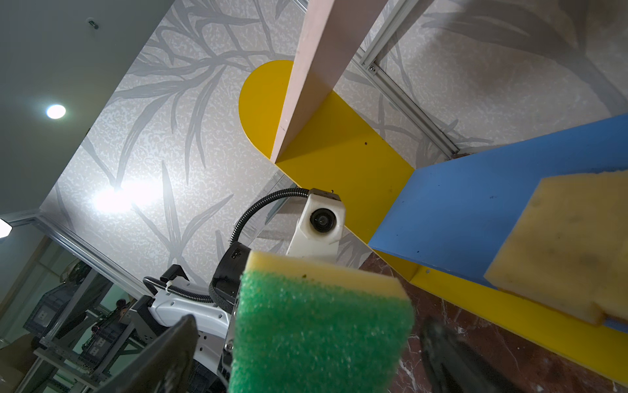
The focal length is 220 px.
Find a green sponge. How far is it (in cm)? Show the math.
Pixel: (325, 320)
Edges: (236, 321), (405, 345)
Apparent size = √((405 − 236)² + (345 − 321)²) = 171 px
Physical size ≈ 6.7 cm
Distance from the camera = focal length × physical size / apparent size = 220 × 6.7 / 171 = 8.6 cm
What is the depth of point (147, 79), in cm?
68.8
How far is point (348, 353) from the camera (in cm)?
8.6
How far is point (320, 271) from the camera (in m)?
0.093
